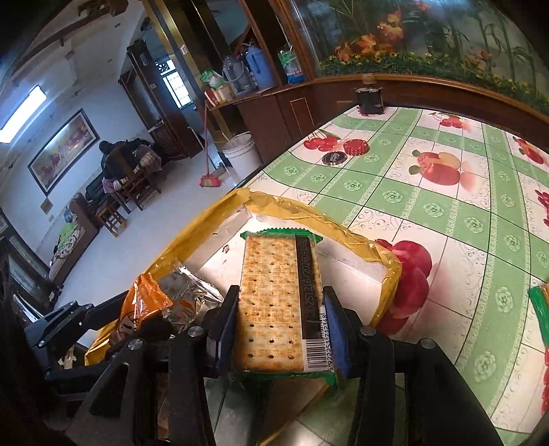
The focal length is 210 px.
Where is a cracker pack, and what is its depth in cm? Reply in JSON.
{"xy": [278, 302], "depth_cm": 10.5}
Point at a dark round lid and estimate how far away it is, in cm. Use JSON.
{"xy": [335, 159], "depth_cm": 28.5}
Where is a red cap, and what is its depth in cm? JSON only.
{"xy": [356, 148], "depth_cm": 27.8}
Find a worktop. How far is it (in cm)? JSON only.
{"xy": [446, 206], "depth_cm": 16.9}
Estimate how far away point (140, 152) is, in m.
2.476
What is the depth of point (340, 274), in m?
0.165
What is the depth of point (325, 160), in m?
0.291
